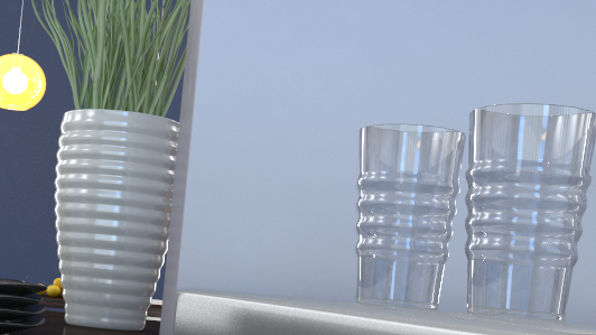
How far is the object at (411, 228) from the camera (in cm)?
67.8
